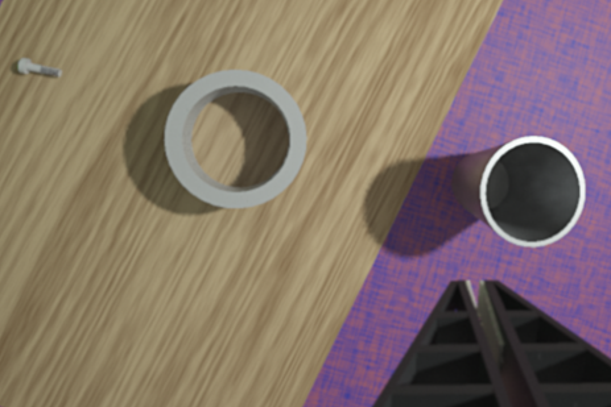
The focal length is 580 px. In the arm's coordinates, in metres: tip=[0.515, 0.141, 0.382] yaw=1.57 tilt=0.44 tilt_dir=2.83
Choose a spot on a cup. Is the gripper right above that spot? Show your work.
Cup: pixel (521, 190)
Where the gripper would land: (329, 186)
Offset right in the image ~ 0.154 m
Offset up in the image ~ -0.005 m
Image right, in the arm's axes = (cos(yaw), sin(yaw)) = (cos(1.57), sin(1.57)) = (0.001, 1.000)
Image up, in the arm's axes = (-sin(yaw), cos(yaw)) = (-1.000, 0.001)
Move = offset right * image right + offset up * image up = 0.154 * (0.001, 1.000) + (-0.005) * (-1.000, 0.001) = (0.005, 0.154) m
Goal = tip + move = (0.515, 0.141) + (0.005, 0.154) = (0.520, 0.295) m
Distance to move = sqrt(0.005**2 + 0.154**2) = 0.154 m
Lined up (within 0.02 m)? 0.154 >= 0.02, so no
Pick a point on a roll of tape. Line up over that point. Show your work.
Roll of tape: pixel (185, 127)
Where the gripper would land: (329, 186)
Offset right in the image ~ -0.107 m
Offset up in the image ~ 0.047 m
Image right, in the arm's axes = (cos(yaw), sin(yaw)) = (cos(1.57), sin(1.57)) = (0.001, 1.000)
Image up, in the arm's axes = (-sin(yaw), cos(yaw)) = (-1.000, 0.001)
Move = offset right * image right + offset up * image up = -0.107 * (0.001, 1.000) + 0.047 * (-1.000, 0.001) = (-0.047, -0.107) m
Goal = tip + move = (0.515, 0.141) + (-0.047, -0.107) = (0.468, 0.034) m
Distance to move = sqrt((-0.047)**2 + (-0.107)**2) = 0.117 m
Lined up already (within 0.02 m)? 0.117 >= 0.02, so no
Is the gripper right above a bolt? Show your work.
Bolt: pixel (29, 66)
Where the gripper would land: (329, 186)
Offset right in the image ~ -0.222 m
Offset up in the image ~ 0.094 m
Image right, in the arm's axes = (cos(yaw), sin(yaw)) = (cos(1.57), sin(1.57)) = (0.001, 1.000)
Image up, in the arm's axes = (-sin(yaw), cos(yaw)) = (-1.000, 0.001)
Move = offset right * image right + offset up * image up = -0.222 * (0.001, 1.000) + 0.094 * (-1.000, 0.001) = (-0.094, -0.222) m
Goal = tip + move = (0.515, 0.141) + (-0.094, -0.222) = (0.421, -0.081) m
Distance to move = sqrt((-0.094)**2 + (-0.222)**2) = 0.241 m
Lined up (within 0.02 m)? 0.241 >= 0.02, so no
